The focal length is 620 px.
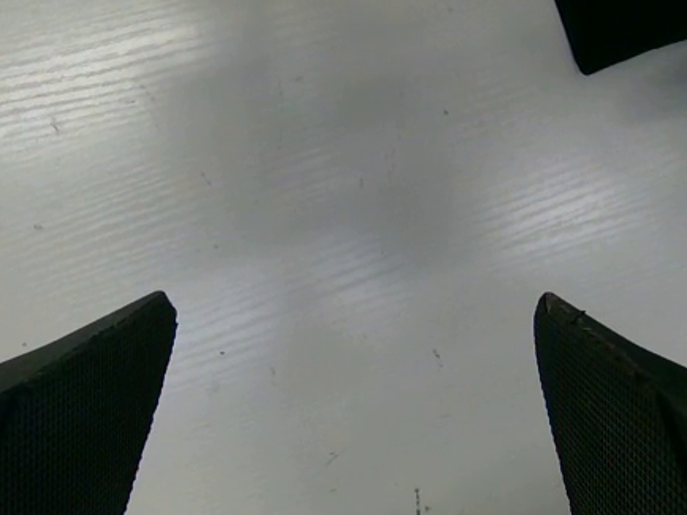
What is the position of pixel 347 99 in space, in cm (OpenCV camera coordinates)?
(0.2, -7.0, 27.2)

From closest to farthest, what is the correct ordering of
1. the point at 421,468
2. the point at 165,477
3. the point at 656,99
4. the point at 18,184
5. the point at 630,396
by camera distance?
the point at 630,396
the point at 18,184
the point at 656,99
the point at 165,477
the point at 421,468

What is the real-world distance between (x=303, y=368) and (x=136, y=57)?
0.162 m

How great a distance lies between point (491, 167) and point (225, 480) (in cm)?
20.9

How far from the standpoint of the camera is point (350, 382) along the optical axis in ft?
1.055

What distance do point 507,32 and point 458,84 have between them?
1.26 inches

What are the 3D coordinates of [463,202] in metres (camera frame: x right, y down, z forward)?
(0.058, -0.027, 0.298)

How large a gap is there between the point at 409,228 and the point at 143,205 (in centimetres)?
12.1

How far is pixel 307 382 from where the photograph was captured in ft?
1.042

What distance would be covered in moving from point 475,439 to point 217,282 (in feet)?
0.559

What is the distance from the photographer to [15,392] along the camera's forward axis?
0.293 ft

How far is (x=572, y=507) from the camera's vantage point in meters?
0.119

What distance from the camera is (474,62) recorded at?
0.276 meters

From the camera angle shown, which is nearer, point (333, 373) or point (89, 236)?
point (89, 236)

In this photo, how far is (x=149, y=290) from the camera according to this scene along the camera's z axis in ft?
0.940

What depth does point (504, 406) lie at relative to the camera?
1.131ft

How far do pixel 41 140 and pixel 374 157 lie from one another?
0.140 metres

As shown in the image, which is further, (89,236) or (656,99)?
(656,99)

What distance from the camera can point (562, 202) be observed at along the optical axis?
12.08 inches

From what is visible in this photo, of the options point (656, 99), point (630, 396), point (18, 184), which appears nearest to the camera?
point (630, 396)

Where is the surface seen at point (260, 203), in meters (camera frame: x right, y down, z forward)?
(-0.037, -0.024, 0.282)

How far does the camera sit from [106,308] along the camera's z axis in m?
0.286

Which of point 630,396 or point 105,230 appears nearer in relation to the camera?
point 630,396
